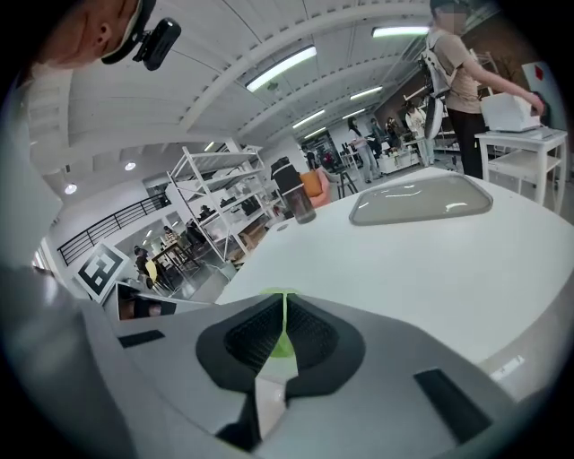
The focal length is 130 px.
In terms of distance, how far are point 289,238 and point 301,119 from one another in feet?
18.39

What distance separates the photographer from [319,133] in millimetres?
4853

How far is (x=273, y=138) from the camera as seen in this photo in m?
4.78

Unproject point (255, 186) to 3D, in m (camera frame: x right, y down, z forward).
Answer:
(-0.617, -0.772, 2.572)

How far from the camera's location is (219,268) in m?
1.95

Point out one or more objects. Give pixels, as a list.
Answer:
- vegetable [280, 342]

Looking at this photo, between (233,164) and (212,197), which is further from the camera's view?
(233,164)

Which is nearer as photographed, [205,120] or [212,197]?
[212,197]

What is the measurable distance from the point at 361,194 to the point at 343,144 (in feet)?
19.57

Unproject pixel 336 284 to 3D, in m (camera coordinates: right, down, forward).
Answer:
(0.085, 0.099, 0.212)

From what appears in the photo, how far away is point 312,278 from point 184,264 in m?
4.78

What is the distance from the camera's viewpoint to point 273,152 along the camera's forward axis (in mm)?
5217

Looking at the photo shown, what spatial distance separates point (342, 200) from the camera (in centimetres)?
55.6

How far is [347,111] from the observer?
432.8 cm

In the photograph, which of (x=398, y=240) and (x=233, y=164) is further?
(x=233, y=164)

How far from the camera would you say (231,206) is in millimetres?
1876

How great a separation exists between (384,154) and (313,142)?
3.23 meters

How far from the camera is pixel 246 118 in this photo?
302.0 cm
